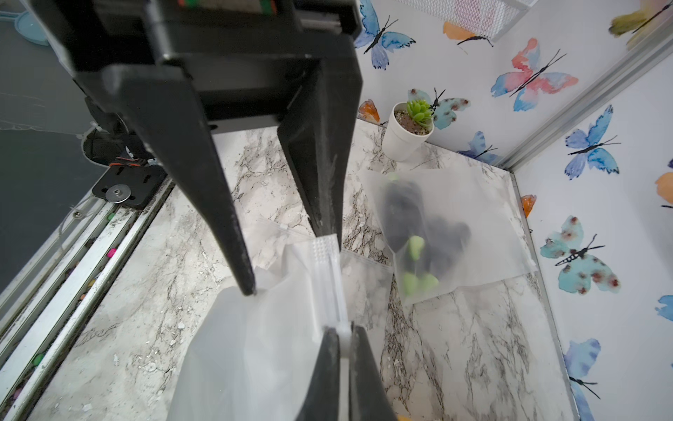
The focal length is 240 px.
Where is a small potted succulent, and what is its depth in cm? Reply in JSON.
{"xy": [410, 129], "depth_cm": 47.3}
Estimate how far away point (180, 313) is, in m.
0.31
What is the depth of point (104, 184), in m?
0.35
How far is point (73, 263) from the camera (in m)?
0.31
